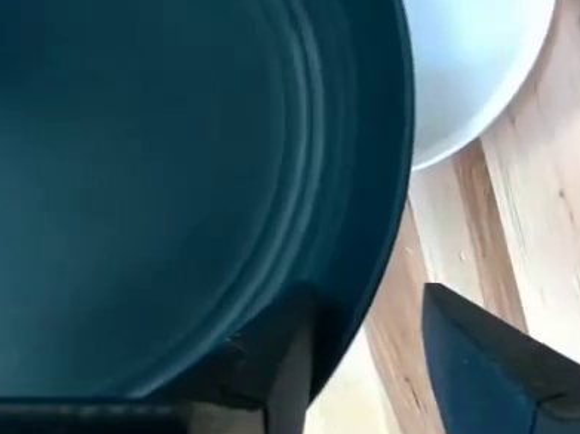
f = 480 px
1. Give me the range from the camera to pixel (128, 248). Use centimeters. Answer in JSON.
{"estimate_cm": 12.5}
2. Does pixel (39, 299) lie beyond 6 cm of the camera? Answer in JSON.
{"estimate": true}
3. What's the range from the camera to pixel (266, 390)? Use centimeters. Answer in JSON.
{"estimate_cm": 6.1}
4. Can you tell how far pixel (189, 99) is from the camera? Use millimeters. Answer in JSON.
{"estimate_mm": 124}
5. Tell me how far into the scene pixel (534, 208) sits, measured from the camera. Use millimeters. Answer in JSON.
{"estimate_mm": 229}
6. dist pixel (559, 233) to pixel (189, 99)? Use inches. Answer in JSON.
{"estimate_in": 7.5}
